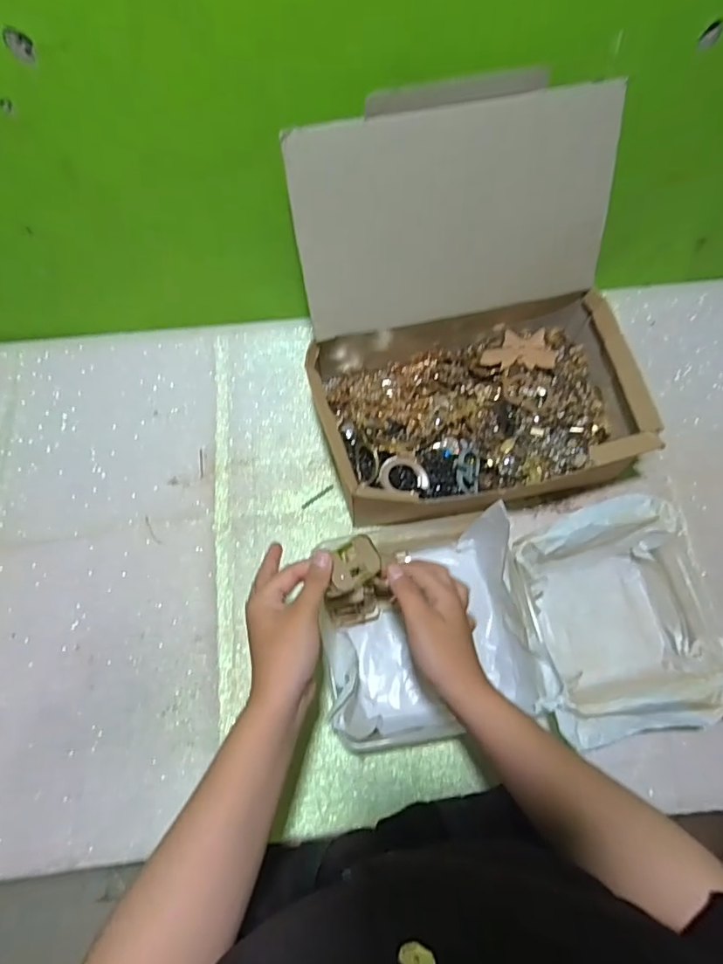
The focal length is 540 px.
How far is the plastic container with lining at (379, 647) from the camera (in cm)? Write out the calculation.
Edges: (499, 503), (536, 718)
Physical span ≈ 21.6 cm
Span in the image = √((536 − 499)² + (718 − 503)²) = 218 px
Distance from the camera = focal length × physical span / span in the image = 540 × 21.6 / 218 = 53.5 cm
